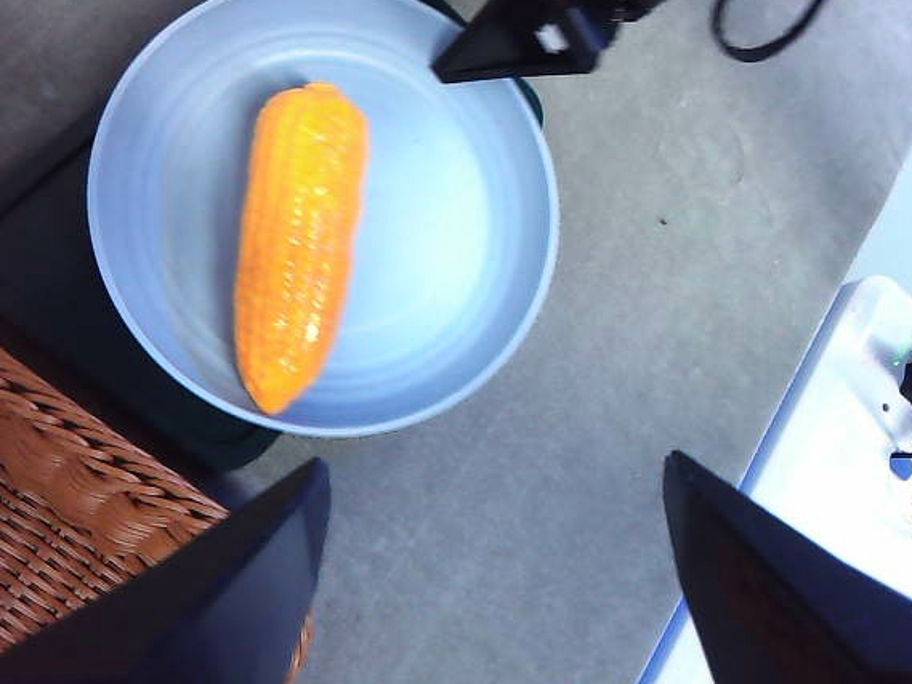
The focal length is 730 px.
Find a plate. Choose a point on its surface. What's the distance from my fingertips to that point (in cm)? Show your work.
Where the fingertips would meet: pixel (505, 475), depth ≈ 12.3 cm
Plate: pixel (457, 239), depth ≈ 37.3 cm
Forward = object depth - fingertip depth = 37.3 - 12.3 = 25.0 cm
Right of the fingertips ≈ -2.2 cm
Down from the fingertips ≈ -6.1 cm
Straight-line distance = √(forward² + right² + down²) = √(25.0² + (-2.2)² + (-6.1)²) = 25.8 cm
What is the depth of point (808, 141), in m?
0.504
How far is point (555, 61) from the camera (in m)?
0.318
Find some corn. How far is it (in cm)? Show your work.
Pixel: (303, 196)
Opposite edges: (273, 411), (318, 83)
Apparent span = √((318 - 273)² + (411 - 83)²) = 331 px
Real span ≈ 14.4 cm
Depth = focal length · real span / apparent span = 730 · 14.4 / 331 = 31.8 cm
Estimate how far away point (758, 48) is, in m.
0.497
